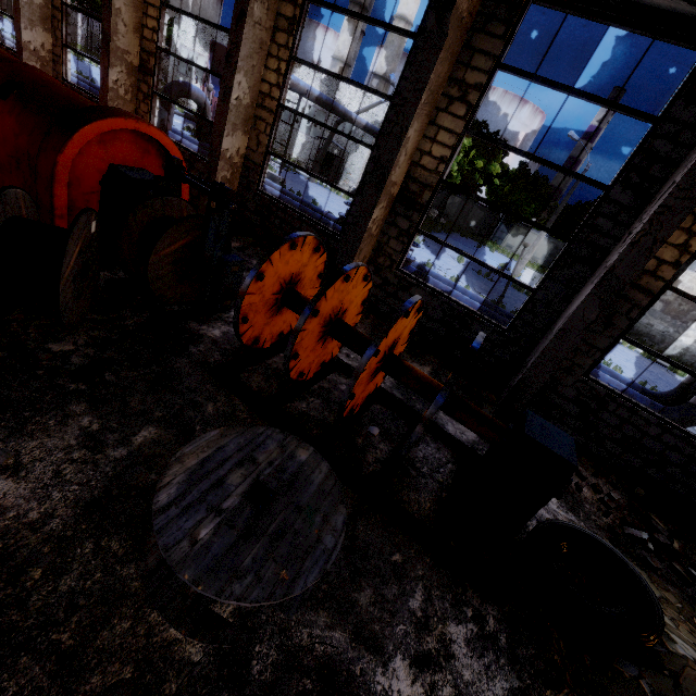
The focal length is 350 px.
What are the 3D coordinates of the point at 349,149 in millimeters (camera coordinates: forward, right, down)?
(31594, 148, -18018)

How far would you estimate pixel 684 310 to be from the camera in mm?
23125

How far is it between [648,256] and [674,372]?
862 inches

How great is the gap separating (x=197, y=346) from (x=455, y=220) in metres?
46.9

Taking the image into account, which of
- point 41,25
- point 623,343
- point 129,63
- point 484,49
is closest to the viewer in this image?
point 484,49

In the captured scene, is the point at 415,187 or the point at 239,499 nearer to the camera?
the point at 239,499

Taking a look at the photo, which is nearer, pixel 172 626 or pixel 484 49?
pixel 172 626

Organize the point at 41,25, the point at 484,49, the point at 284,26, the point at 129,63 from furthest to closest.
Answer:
the point at 41,25 → the point at 129,63 → the point at 284,26 → the point at 484,49

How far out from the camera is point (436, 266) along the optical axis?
64.2ft

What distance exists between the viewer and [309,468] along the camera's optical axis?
3.36 meters

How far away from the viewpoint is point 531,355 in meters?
7.17

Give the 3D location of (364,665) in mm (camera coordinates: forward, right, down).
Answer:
(2869, 139, 2614)

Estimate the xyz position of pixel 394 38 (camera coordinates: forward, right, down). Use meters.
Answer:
(44.00, 5.84, -39.12)

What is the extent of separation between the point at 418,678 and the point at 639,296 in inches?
267

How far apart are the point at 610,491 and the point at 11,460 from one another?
8.88 m

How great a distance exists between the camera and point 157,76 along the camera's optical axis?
32.8 feet

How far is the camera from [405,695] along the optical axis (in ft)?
9.23

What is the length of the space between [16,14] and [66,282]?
13595 millimetres

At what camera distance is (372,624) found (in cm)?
315

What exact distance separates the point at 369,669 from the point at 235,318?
12.6ft

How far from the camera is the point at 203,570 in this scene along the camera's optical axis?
2.34 meters

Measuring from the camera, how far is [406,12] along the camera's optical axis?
42.8m

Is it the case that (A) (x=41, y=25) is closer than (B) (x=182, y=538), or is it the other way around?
(B) (x=182, y=538)
